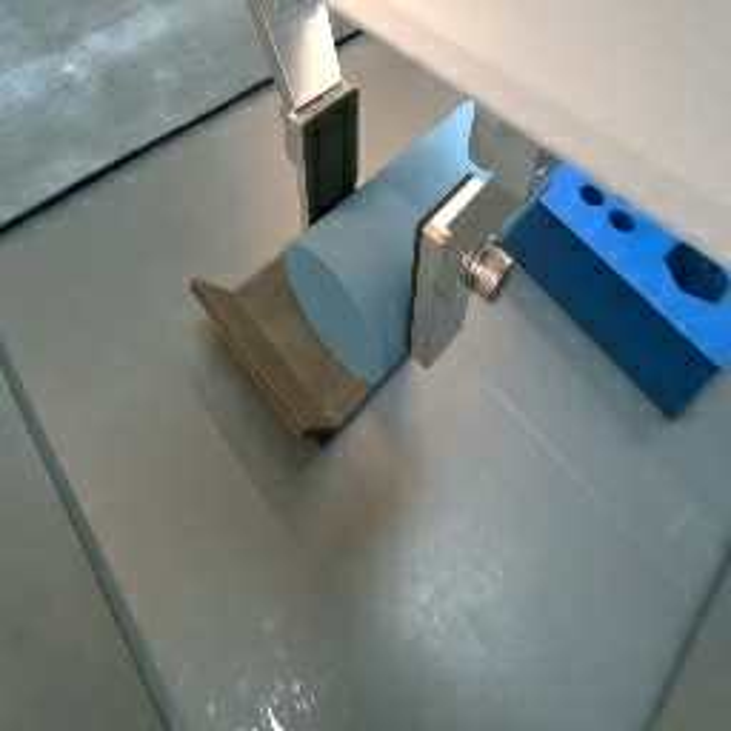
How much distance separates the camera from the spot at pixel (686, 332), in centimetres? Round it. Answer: It's 28 centimetres away.
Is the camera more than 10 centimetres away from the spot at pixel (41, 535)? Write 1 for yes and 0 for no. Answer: 1
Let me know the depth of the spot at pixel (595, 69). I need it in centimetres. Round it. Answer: Maybe 6 centimetres.
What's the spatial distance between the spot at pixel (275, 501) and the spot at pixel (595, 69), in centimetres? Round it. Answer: 25 centimetres or so.
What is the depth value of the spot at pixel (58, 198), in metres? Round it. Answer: Roughly 0.39 metres.
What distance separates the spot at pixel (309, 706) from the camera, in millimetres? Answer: It's roughly 230 millimetres from the lens.
